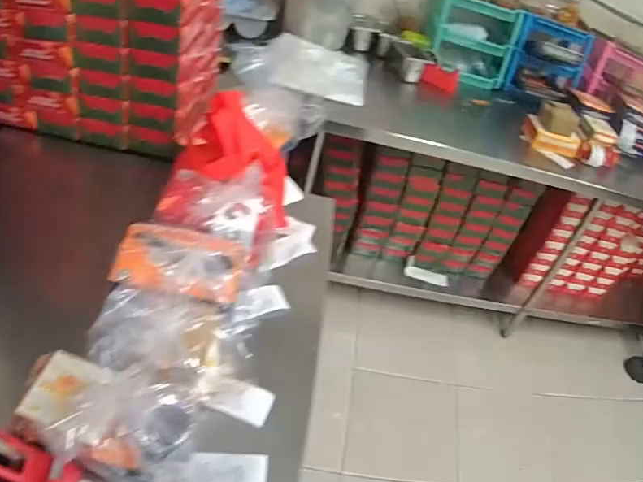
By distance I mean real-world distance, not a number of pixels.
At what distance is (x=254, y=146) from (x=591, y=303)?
1.779 meters

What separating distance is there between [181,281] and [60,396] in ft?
0.724

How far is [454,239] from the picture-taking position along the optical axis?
178.7cm

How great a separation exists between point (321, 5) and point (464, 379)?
4.616 feet

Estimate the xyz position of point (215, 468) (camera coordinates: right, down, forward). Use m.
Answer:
(-0.127, 0.307, 0.608)

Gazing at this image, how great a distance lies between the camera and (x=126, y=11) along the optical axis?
2.665 feet

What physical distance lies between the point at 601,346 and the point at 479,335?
2.179 ft

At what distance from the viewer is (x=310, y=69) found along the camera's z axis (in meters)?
1.385

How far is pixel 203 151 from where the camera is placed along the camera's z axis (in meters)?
0.805

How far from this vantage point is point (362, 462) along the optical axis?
1.503 m

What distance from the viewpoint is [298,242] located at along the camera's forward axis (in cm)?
94.5

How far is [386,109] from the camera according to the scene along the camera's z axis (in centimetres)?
154.5

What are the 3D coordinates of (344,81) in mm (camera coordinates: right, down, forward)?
(74, -463, 1415)

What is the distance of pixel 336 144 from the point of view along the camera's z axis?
4.925ft

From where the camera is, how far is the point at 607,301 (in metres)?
1.951

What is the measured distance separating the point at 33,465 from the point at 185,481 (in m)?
0.196

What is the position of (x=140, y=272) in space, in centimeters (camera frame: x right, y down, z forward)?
(-24.5, 4.7, 65.4)
